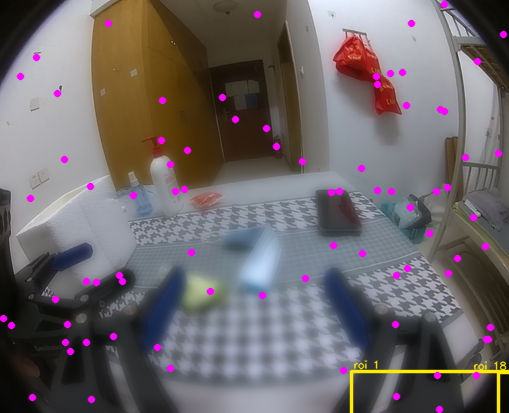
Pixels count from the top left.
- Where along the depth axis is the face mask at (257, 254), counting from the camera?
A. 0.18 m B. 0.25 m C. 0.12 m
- B
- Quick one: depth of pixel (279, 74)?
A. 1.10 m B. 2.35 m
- B
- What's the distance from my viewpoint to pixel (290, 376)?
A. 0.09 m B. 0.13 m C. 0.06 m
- B
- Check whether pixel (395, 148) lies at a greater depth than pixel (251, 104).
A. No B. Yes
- A
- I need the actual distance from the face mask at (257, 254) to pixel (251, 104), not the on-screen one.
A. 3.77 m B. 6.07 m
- A
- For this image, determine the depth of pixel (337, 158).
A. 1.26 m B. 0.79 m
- A
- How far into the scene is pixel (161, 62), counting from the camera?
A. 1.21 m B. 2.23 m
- A
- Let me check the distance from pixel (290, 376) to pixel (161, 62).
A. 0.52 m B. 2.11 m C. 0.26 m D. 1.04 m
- B
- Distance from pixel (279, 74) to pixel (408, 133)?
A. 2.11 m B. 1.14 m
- A
